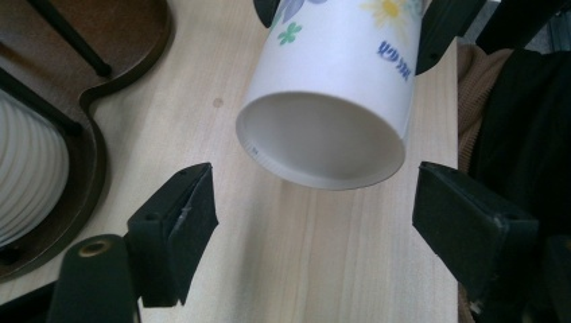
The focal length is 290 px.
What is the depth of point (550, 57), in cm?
26.4
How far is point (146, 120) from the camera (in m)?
0.169
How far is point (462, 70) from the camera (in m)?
0.266
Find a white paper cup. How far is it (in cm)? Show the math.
Position in the image: (322, 123)
Endpoints: (252, 80), (411, 99)
Size in pixels = √((411 - 252)² + (99 - 80)²) = 160 px
Physical size ≈ 4.7 cm
Depth = focal length · physical size / size in pixels = 290 · 4.7 / 160 = 8.5 cm
